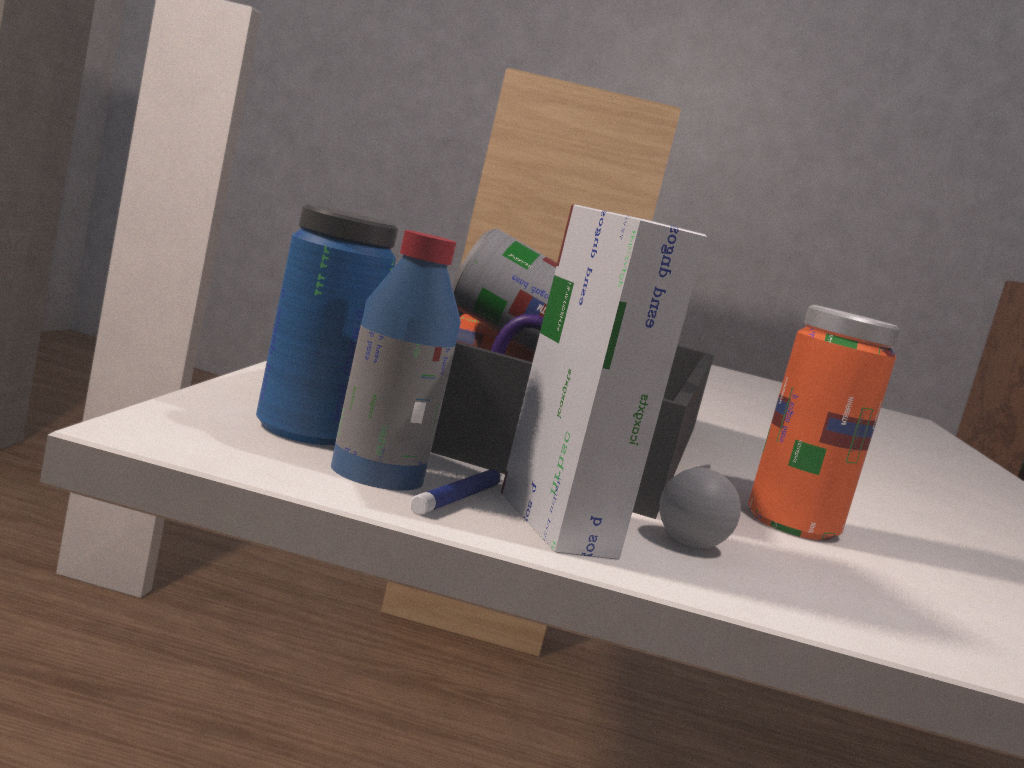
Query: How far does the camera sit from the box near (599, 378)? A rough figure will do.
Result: Around 538 millimetres.
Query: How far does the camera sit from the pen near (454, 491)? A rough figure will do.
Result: Around 591 millimetres.
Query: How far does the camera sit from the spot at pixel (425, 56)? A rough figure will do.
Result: Around 3618 millimetres.
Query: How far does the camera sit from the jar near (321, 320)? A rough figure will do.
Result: Around 629 millimetres.
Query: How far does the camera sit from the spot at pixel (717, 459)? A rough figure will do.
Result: Around 909 millimetres.
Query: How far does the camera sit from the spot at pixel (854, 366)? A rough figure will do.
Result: Around 687 millimetres.
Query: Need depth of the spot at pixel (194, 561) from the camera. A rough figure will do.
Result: It's about 2220 millimetres away.
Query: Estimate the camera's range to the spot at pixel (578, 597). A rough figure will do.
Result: That's 528 millimetres.
